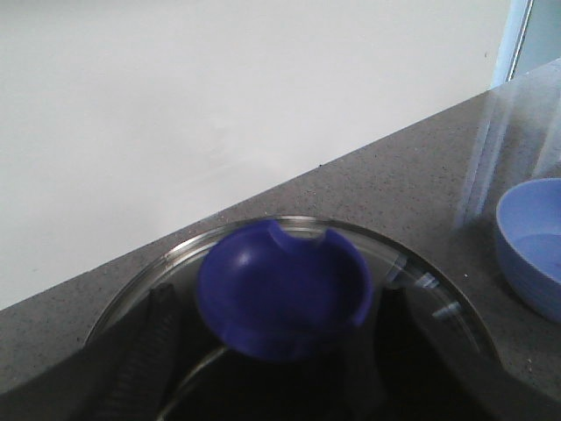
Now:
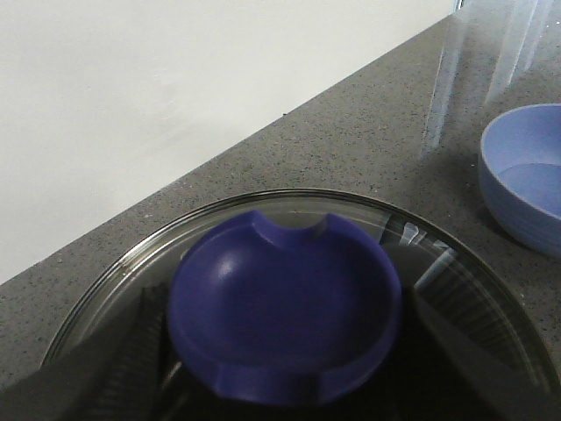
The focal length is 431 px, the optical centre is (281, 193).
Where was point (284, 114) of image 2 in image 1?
[320, 165]
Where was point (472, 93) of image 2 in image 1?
[501, 163]
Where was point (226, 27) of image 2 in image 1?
[276, 85]
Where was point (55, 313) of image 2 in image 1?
[95, 317]
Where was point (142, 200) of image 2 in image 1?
[183, 228]
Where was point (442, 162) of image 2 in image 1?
[465, 225]
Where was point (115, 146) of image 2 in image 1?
[167, 177]
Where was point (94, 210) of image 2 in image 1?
[141, 231]
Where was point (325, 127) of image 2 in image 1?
[357, 180]
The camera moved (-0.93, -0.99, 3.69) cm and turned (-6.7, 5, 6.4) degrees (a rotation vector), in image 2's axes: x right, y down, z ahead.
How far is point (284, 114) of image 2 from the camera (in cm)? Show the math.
In image 1: (320, 165)
Lens distortion: small
Corrected for the turn = (320, 165) rotated by (6.7, -5, -6.4) degrees = (276, 112)
Shift in x = 276 - 284 = -8 px, too small to triangulate
Depth by eye ≈ 51.6 cm
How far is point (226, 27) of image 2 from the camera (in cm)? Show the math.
In image 1: (276, 85)
Lens distortion: small
Corrected for the turn = (276, 85) rotated by (6.7, -5, -6.4) degrees = (222, 32)
Shift in y = 32 - 27 = 5 px, too small to triangulate
Depth by eye ≈ 39.2 cm
